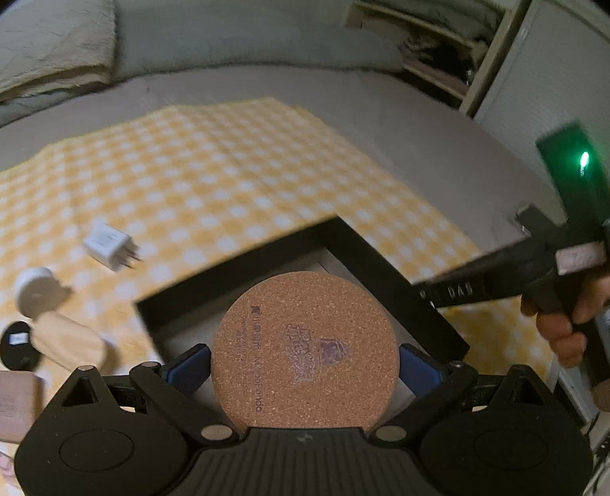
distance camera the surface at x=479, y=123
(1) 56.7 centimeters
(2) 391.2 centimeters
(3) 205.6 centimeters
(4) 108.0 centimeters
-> (4)
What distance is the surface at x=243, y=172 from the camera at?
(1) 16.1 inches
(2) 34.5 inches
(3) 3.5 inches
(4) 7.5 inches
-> (1)
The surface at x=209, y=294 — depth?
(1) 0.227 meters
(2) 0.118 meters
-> (1)
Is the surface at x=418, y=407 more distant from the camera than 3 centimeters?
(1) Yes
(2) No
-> (1)
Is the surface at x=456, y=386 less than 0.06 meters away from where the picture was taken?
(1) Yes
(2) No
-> (2)
